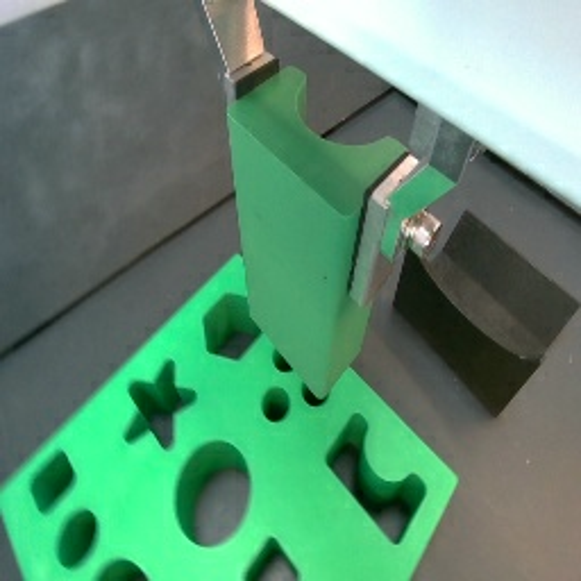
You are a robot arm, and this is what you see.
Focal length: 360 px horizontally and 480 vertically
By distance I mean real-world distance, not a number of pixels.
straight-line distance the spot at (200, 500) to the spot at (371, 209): 25 cm
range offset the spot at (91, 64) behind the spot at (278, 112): 24 cm
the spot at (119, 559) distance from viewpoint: 23 cm
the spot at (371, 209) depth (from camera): 11 cm
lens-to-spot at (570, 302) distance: 31 cm
